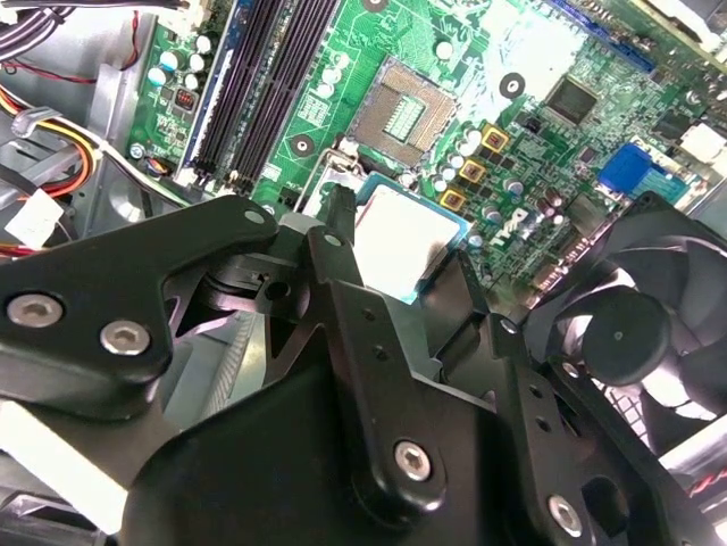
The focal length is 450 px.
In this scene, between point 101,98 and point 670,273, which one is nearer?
point 670,273

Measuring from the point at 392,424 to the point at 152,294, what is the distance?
4.4 centimetres

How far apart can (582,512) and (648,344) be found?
4.34 inches

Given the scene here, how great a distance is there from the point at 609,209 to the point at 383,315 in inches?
8.20

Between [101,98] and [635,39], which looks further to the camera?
[101,98]

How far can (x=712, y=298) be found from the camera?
0.153m

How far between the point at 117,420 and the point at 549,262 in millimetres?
249

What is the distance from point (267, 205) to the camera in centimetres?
24.8

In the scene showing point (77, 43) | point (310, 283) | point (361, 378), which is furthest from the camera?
point (77, 43)

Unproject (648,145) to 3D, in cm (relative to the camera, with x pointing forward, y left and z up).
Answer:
(22.4, -14.4, 6.3)

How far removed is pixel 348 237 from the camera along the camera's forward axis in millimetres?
121

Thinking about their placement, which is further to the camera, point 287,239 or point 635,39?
point 635,39

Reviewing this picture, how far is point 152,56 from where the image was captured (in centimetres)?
20.7

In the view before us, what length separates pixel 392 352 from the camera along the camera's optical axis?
8.1 cm

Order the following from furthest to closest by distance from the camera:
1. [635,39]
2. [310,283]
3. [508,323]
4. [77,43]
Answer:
[77,43], [635,39], [508,323], [310,283]

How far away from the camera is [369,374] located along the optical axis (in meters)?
0.073

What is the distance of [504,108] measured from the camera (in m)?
0.218

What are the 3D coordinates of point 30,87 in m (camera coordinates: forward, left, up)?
(0.227, 0.170, 0.094)

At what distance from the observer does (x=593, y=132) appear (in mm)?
224

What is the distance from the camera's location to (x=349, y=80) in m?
0.213

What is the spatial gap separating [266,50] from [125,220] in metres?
0.136

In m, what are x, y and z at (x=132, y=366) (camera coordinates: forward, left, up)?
(0.061, 0.032, -0.013)

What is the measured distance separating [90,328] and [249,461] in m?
0.029
